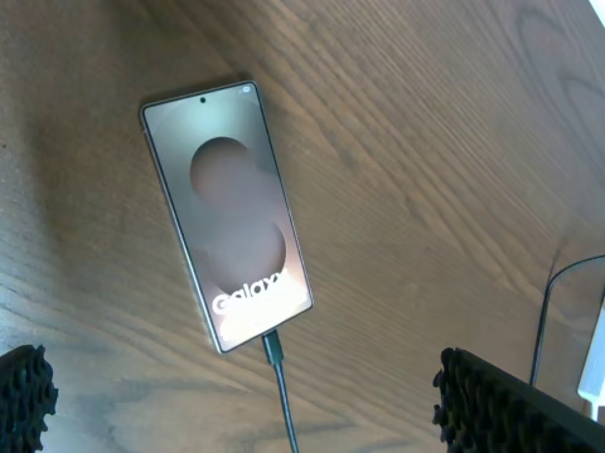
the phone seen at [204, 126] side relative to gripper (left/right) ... left
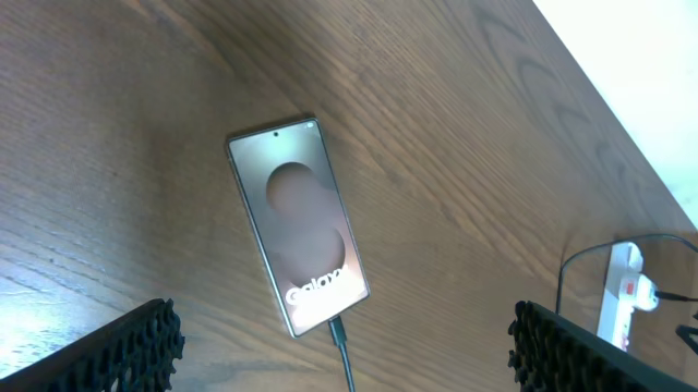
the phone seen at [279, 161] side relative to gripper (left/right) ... left
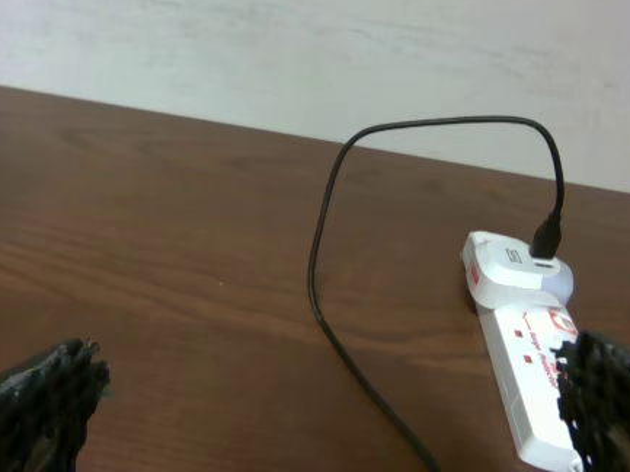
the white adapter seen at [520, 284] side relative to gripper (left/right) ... right
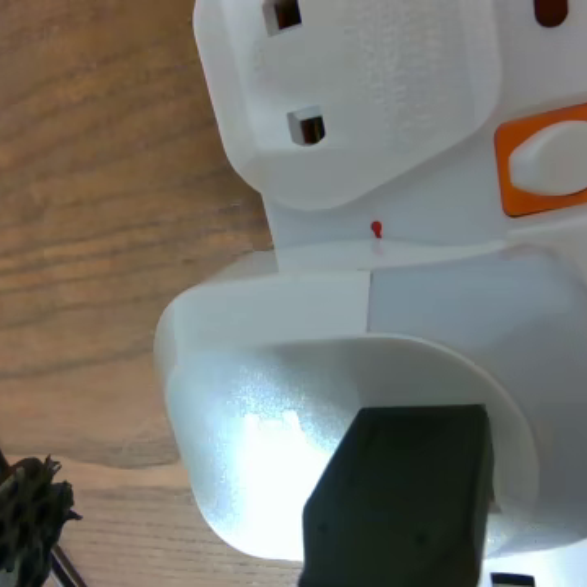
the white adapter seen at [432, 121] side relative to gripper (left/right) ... right
